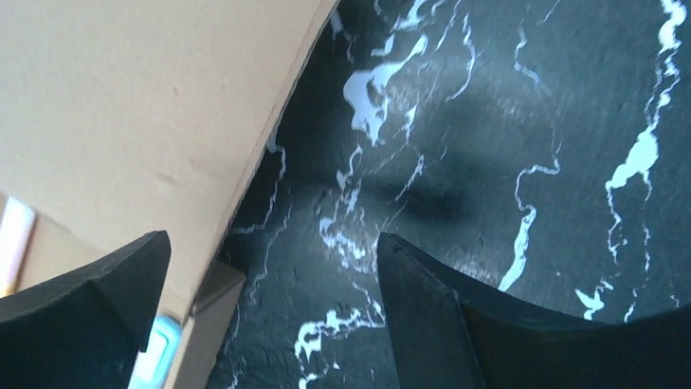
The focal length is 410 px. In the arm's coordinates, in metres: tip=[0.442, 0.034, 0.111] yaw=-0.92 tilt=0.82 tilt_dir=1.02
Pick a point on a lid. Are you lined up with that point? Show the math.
Lid: pixel (106, 84)
Where the gripper would land if it went straight down: (334, 204)
Gap right in the picture ≈ -0.110 m
Gap up in the picture ≈ 0.066 m
Picture right, in the arm's axes = (cos(yaw), sin(yaw)) = (cos(-0.92), sin(-0.92)) = (0.606, -0.796)
Picture up, in the arm's axes = (-sin(yaw), cos(yaw)) = (0.796, 0.606)
Move = gap right · picture right + gap up · picture up = -0.110 · (0.606, -0.796) + 0.066 · (0.796, 0.606) = (-0.014, 0.128) m
Target = tip + move = (0.442, 0.034) + (-0.014, 0.128) = (0.428, 0.162) m
Length of the move = √((-0.014)² + 0.128²) = 0.129 m
Lined up (within 0.02 m)? 0.129 ≥ 0.02, so no
